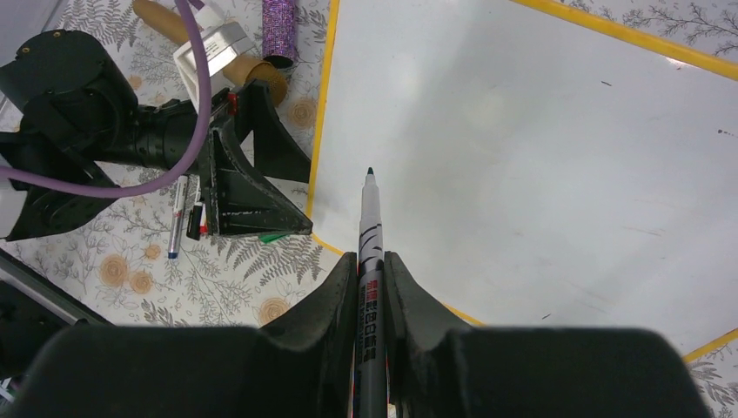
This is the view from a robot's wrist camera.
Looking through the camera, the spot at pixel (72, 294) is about 464 millimetres away.
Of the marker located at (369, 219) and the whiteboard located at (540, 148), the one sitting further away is the whiteboard.
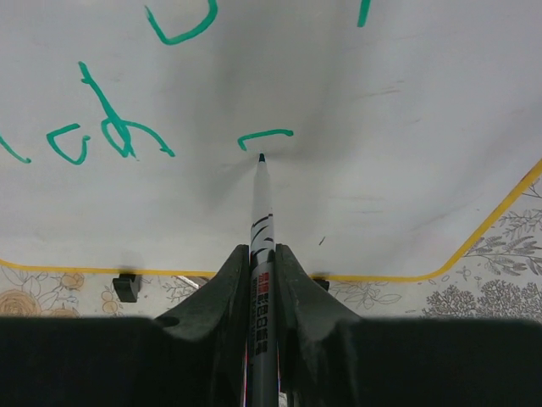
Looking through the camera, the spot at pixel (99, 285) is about 306 millimetres away.
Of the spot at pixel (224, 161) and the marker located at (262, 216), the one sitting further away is the spot at pixel (224, 161).
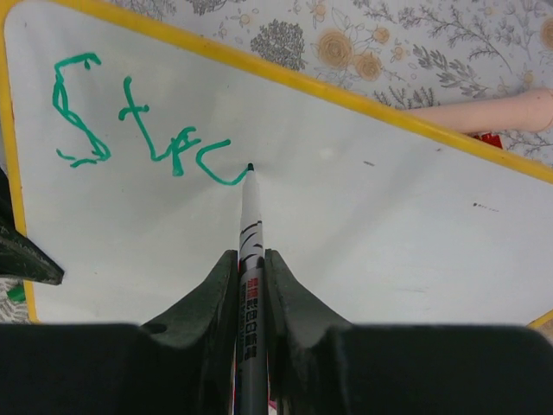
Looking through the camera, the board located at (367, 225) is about 213 millimetres away.
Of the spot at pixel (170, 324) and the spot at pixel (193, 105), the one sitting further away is the spot at pixel (193, 105).
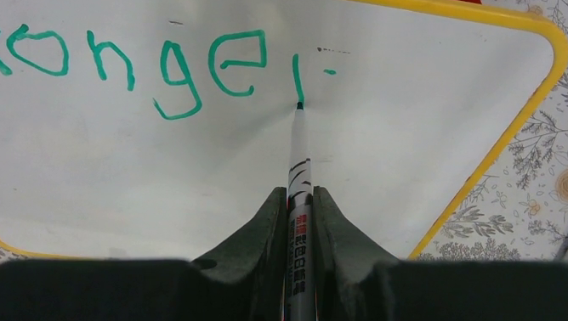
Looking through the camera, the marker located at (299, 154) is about 156 millimetres away.
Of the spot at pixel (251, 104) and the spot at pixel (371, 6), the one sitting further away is the spot at pixel (251, 104).
